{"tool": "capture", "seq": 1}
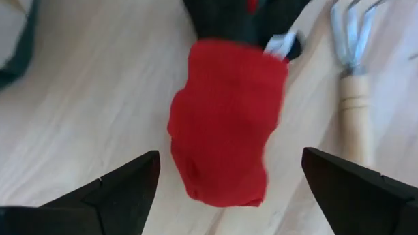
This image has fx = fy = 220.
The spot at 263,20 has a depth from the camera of 11.7 cm.
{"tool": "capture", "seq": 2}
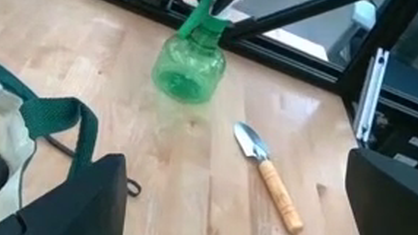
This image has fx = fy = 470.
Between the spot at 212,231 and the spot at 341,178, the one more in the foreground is the spot at 212,231.
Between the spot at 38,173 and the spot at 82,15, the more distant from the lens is the spot at 82,15.
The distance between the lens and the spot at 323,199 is 58.2 cm.
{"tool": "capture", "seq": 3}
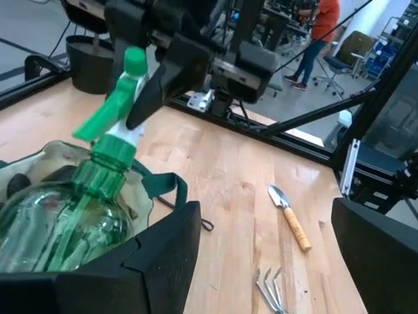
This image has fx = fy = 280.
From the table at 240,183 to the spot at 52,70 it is 50.2 cm.
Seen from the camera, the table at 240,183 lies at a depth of 58.6 cm.
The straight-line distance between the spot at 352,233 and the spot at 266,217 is 45.2 cm.
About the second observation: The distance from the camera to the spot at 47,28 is 61.3 cm.
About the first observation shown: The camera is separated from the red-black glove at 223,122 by 11.0 cm.
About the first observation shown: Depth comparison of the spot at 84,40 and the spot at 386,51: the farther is the spot at 386,51.
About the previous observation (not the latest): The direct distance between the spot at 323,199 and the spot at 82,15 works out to 41.8 cm.
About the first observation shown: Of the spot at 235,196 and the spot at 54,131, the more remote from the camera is the spot at 54,131.
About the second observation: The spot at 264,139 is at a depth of 62.9 cm.
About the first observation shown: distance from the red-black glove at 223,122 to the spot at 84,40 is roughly 11.1 cm
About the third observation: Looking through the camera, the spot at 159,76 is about 21.1 cm away.
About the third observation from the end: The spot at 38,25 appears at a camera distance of 14.2 cm.
